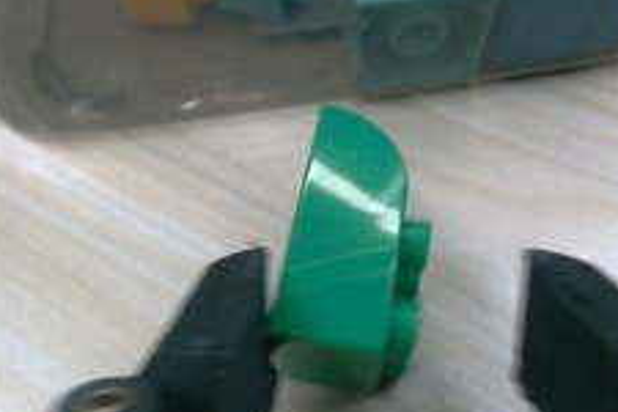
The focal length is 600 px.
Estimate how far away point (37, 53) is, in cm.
12.3
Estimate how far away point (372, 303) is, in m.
0.086
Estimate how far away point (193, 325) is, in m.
0.074
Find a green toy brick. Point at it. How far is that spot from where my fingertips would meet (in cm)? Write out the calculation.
Where the fingertips would meet: pixel (392, 289), depth: about 11.2 cm
Green toy brick: pixel (344, 317), depth: about 8.6 cm
Forward = object depth - fingertip depth = 8.6 - 11.2 = -2.6 cm
Right of the fingertips: about -0.9 cm
Down from the fingertips: about 0.2 cm
Straight-line distance = sqrt(forward^2 + right^2 + down^2) = sqrt((-2.6)^2 + (-0.9)^2 + 0.2^2) = 2.8 cm
